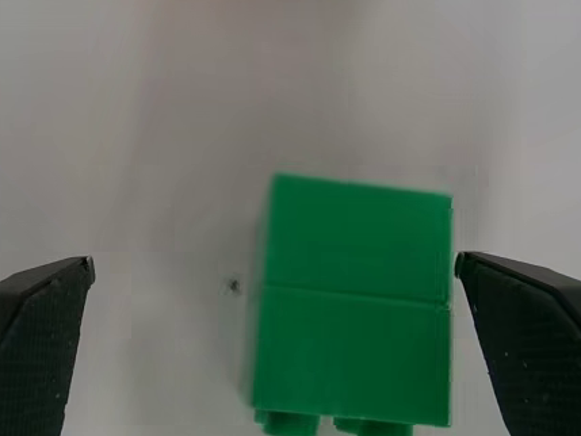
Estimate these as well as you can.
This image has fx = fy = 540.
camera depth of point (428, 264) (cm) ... 10
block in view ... yes
